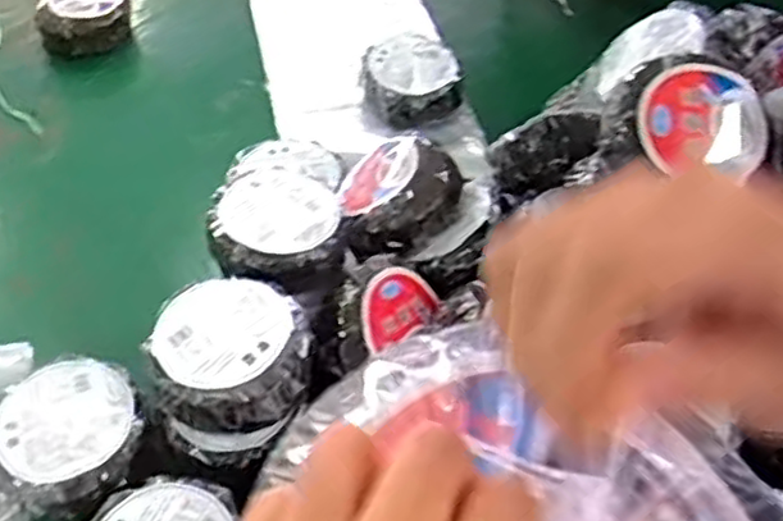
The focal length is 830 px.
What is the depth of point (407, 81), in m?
1.452
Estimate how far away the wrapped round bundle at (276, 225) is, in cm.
110.0
